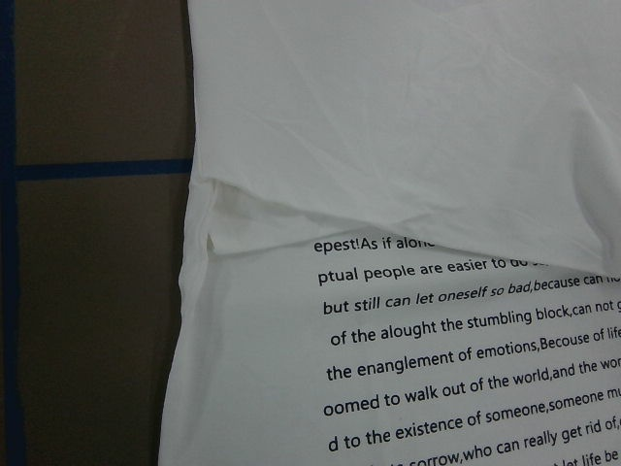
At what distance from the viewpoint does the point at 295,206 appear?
0.319m

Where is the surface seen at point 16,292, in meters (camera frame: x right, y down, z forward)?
(-0.180, 0.035, 0.275)

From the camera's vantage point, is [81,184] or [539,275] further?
[539,275]

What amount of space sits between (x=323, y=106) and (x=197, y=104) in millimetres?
91

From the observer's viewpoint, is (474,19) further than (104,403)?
Yes

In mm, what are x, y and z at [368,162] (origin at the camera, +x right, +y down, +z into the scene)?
(43, -55, 339)

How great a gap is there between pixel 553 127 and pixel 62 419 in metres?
0.424

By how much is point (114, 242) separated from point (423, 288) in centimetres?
21.5

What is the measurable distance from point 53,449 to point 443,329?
26.2 cm

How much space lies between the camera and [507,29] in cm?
39.2

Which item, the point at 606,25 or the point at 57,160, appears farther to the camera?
the point at 606,25

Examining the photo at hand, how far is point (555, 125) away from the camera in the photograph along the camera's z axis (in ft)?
1.262

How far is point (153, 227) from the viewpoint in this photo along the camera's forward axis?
0.976ft

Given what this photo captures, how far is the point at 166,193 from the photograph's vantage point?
0.992ft

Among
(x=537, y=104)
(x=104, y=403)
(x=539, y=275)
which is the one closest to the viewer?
(x=104, y=403)

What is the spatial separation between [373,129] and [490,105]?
10.8cm

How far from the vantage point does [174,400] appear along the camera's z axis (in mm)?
279

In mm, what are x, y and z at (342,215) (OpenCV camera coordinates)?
(22, -15, 326)

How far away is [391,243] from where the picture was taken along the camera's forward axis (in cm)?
32.9

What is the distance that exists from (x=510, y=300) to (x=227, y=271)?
0.701 ft

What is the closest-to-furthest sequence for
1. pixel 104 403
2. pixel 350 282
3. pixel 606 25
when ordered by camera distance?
pixel 104 403 < pixel 350 282 < pixel 606 25

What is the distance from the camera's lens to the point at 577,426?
1.103 ft

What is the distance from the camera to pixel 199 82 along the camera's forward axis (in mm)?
317
